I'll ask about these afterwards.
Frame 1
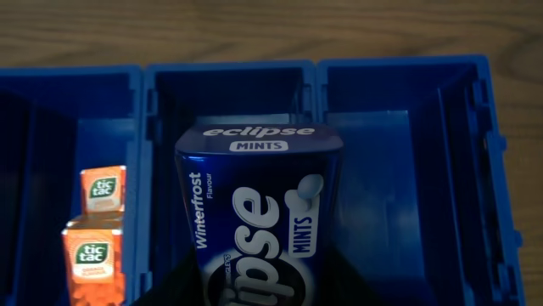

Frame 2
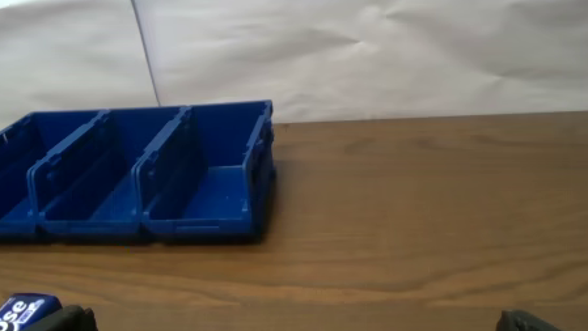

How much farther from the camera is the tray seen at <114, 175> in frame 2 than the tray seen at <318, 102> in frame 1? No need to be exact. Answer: 34 cm
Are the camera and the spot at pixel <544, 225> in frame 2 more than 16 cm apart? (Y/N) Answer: Y
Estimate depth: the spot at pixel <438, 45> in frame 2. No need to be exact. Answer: ~54 cm
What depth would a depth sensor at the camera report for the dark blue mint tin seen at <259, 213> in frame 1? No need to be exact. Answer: ~6 cm
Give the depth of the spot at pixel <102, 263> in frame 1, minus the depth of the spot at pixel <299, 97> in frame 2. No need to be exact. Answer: -42 cm
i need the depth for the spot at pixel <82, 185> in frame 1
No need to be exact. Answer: ~21 cm
